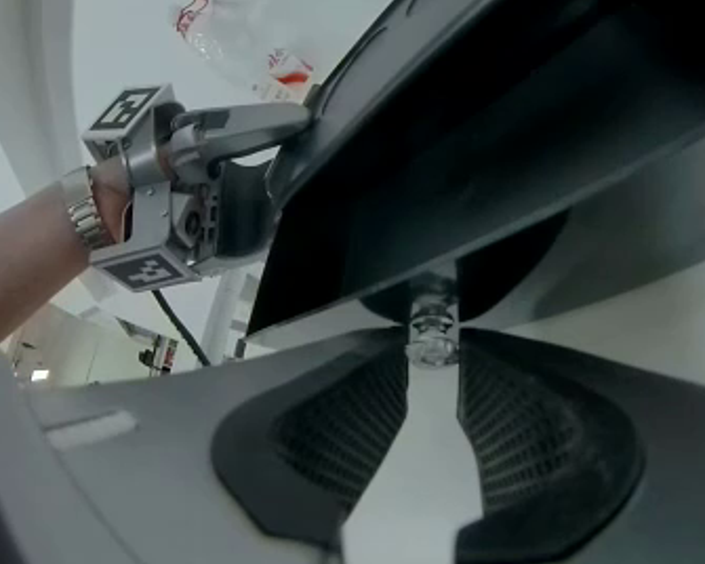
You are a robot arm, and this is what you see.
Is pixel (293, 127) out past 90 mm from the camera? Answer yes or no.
yes
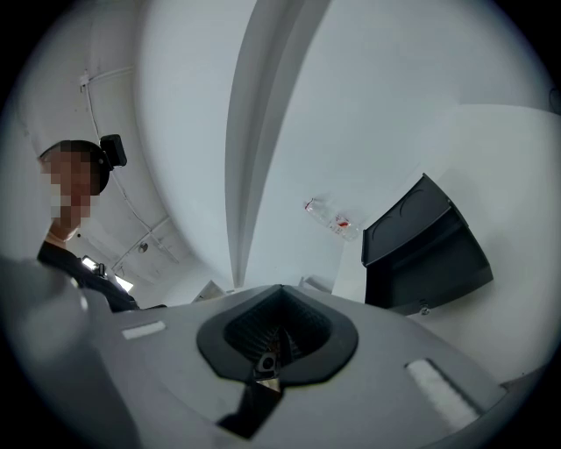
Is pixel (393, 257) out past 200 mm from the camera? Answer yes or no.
yes
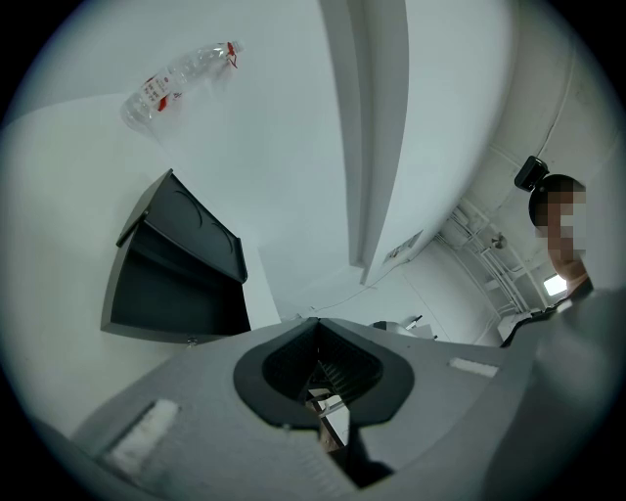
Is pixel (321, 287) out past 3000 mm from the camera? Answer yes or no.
no
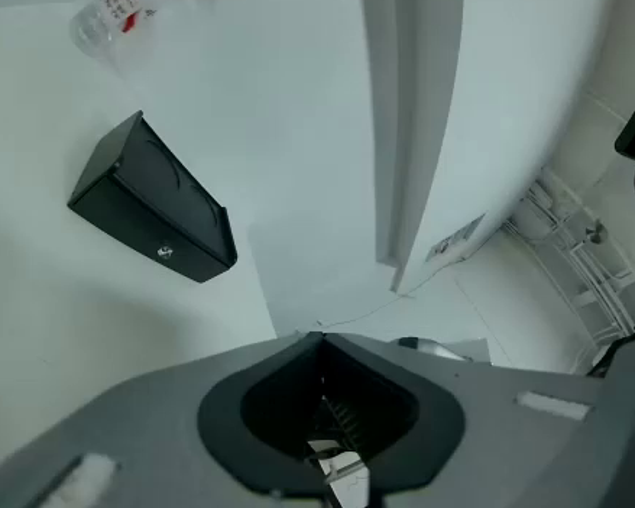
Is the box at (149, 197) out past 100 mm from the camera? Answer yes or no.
yes
